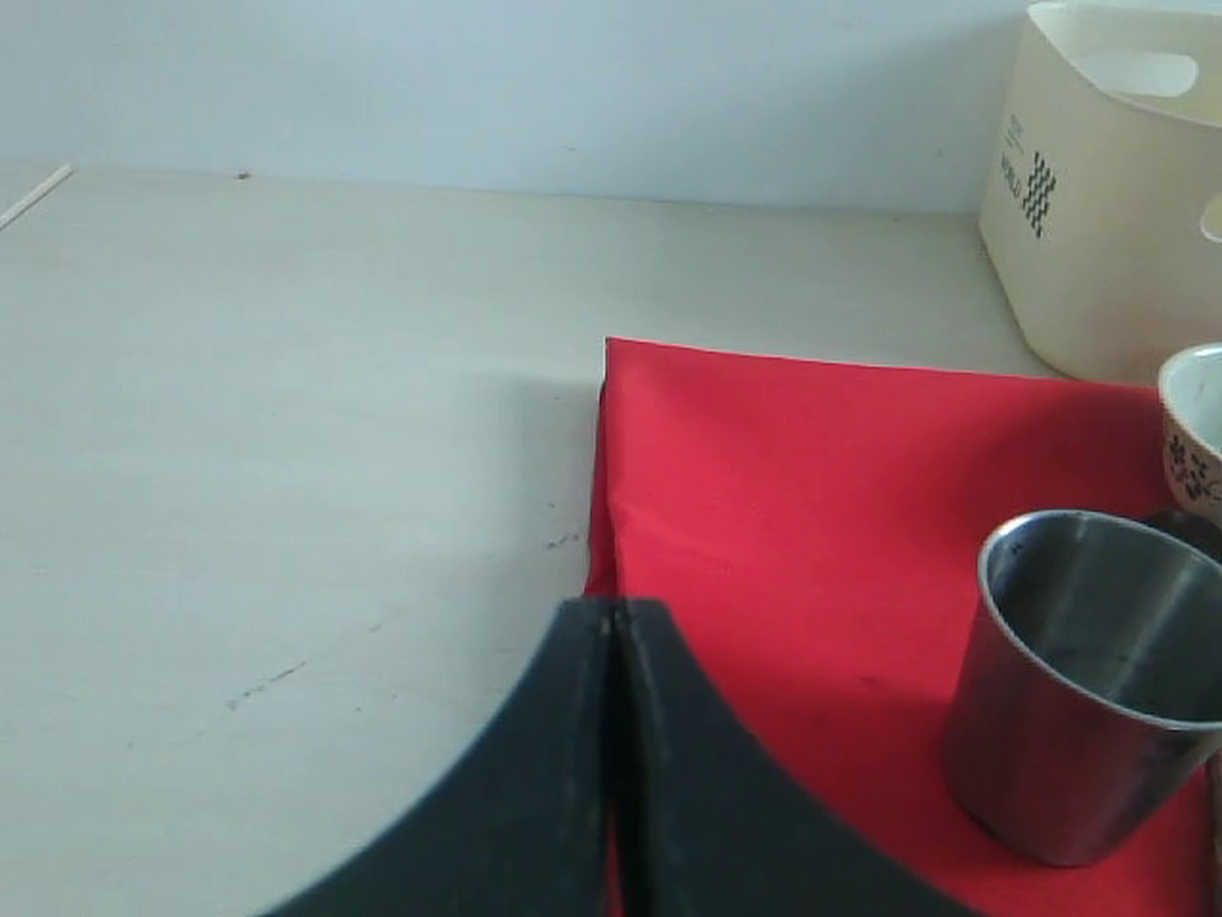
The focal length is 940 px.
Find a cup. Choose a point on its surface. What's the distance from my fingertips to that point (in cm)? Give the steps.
Where the fingertips would meet: at (620, 666), depth ~ 12.0 cm
Cup: at (1098, 669), depth ~ 29.8 cm
Forward = object depth - fingertip depth = 29.8 - 12.0 = 17.8 cm
Right of the fingertips ~ 15.3 cm
Down from the fingertips ~ 4.8 cm
Straight-line distance = sqrt(forward**2 + right**2 + down**2) = sqrt(17.8**2 + 15.3**2 + 4.8**2) = 24.0 cm
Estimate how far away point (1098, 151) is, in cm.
45.8
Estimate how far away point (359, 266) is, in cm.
55.8
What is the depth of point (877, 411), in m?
0.42
